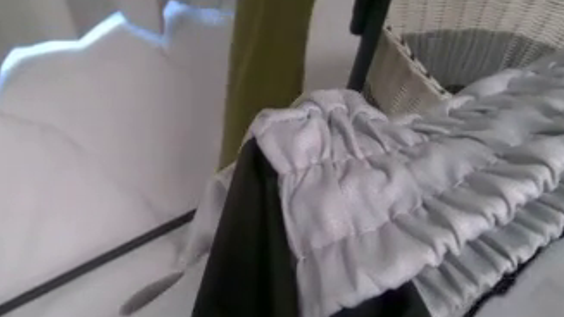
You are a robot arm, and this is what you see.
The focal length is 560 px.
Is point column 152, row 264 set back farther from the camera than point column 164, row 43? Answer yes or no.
no
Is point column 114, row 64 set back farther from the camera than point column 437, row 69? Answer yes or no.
yes
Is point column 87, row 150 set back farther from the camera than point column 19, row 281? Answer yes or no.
yes
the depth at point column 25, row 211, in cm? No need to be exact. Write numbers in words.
one hundred ten centimetres
